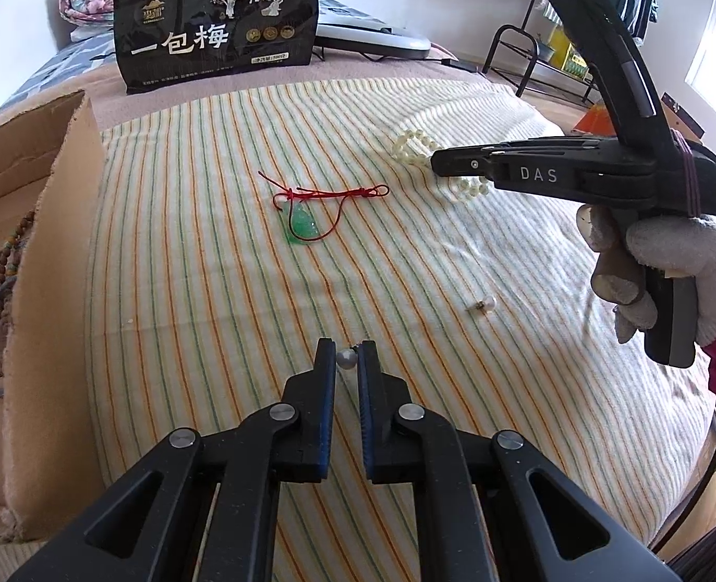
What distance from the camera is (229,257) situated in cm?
15.4

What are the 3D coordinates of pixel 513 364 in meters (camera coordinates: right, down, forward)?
(0.081, 0.040, 0.152)

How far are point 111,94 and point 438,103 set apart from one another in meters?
0.383

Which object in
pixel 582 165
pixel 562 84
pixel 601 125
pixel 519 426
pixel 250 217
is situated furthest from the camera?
pixel 562 84

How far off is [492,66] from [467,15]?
403mm

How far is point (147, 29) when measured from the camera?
7.66 inches

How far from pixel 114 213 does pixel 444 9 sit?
2046mm

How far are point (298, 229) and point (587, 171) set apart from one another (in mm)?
145

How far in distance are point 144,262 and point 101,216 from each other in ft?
0.190

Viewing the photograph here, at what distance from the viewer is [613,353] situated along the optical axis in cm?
16.7

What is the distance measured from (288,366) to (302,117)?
204 mm

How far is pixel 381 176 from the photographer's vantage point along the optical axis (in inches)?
8.20

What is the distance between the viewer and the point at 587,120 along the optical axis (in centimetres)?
112.1

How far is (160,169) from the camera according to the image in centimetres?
18.0

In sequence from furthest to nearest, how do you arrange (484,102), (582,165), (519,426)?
(484,102)
(519,426)
(582,165)

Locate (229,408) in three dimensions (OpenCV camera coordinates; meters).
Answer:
(-0.051, 0.048, 0.117)

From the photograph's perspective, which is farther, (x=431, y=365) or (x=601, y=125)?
(x=601, y=125)

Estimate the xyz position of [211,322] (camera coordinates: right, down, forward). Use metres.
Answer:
(-0.066, 0.015, 0.134)

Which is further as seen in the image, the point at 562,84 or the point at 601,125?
the point at 562,84

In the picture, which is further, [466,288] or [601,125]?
[601,125]

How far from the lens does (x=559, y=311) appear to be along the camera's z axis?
0.177m

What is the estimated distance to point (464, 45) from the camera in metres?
1.540

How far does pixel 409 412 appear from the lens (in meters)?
0.077
